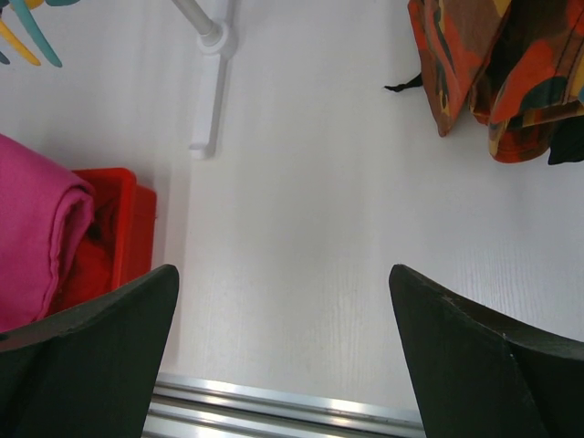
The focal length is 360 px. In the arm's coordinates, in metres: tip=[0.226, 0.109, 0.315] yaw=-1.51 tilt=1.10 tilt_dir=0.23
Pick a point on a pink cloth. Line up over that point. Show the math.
Pink cloth: at (46, 201)
Where the gripper would land: (364, 285)
Offset right in the picture ≈ -0.366 m
Offset up in the picture ≈ 0.101 m
Picture right, in the arm's axes = (cos(yaw), sin(yaw)) = (cos(-1.51), sin(-1.51)) = (0.061, -0.998)
Picture up, in the arm's axes = (-sin(yaw), cos(yaw)) = (0.998, 0.061)
Move = offset right × picture right + offset up × picture up = -0.366 × (0.061, -0.998) + 0.101 × (0.998, 0.061) = (0.078, 0.371) m
Goal = tip + move = (0.226, 0.109) + (0.078, 0.371) = (0.304, 0.480) m
Distance to move = √(0.078² + 0.371²) = 0.379 m
Lined up to begin with (within 0.02 m)? 0.379 ≥ 0.02, so no
